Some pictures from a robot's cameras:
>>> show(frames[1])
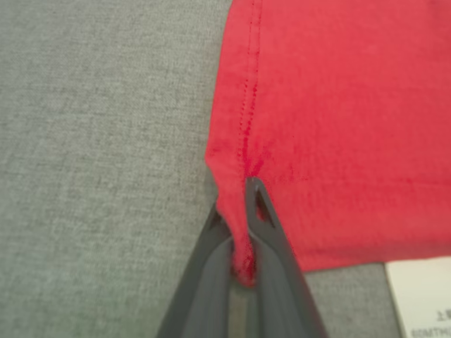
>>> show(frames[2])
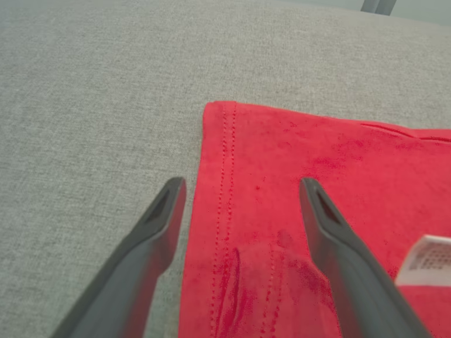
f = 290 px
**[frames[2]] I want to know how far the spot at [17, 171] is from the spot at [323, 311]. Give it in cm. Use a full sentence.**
The real-world distance between the spot at [17, 171] and the spot at [323, 311] is approximately 15.9 cm.

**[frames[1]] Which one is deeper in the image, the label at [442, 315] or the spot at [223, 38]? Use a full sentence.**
Of the two, the spot at [223, 38] and the label at [442, 315], the farther is the spot at [223, 38].

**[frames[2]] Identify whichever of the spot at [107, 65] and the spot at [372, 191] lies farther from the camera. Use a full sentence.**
Between the spot at [107, 65] and the spot at [372, 191], the one lying at greater depth is the spot at [107, 65].

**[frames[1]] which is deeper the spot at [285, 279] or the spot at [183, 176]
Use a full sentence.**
Measured from the camera, the farther of the spot at [285, 279] and the spot at [183, 176] is the spot at [183, 176].

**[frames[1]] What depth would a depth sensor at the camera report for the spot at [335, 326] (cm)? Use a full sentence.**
Measured from the camera, the spot at [335, 326] is 7.9 cm away.

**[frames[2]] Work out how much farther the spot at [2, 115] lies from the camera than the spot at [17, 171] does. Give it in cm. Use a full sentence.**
With the spot at [17, 171] set to zero depth, the spot at [2, 115] sits at 2.6 cm.

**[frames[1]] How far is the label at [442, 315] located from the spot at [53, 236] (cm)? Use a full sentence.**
In the real scene, the label at [442, 315] and the spot at [53, 236] are separated by 12.1 cm, point to point.

